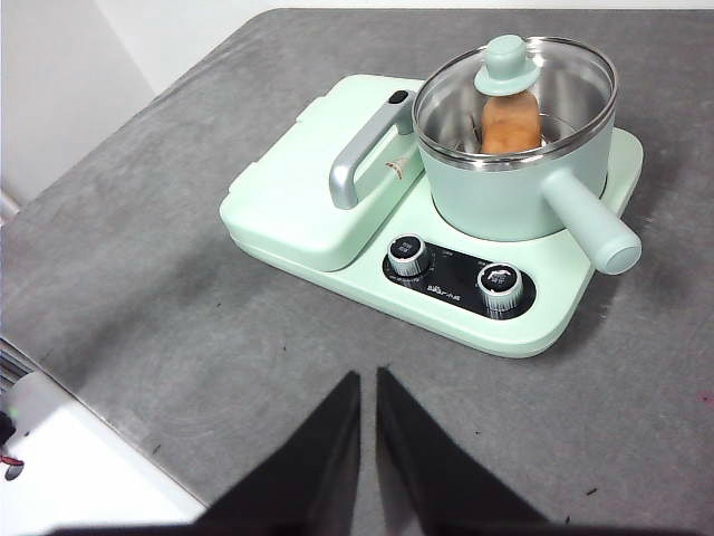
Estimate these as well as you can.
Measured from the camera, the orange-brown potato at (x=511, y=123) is 39.4 cm away.
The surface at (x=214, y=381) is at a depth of 48.6 cm.
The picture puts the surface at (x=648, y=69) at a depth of 59.1 cm.
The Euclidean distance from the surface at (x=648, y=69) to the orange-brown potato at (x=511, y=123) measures 31.7 cm.
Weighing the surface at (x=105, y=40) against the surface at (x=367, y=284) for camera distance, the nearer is the surface at (x=367, y=284).
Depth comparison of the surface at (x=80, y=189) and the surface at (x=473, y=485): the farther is the surface at (x=80, y=189).
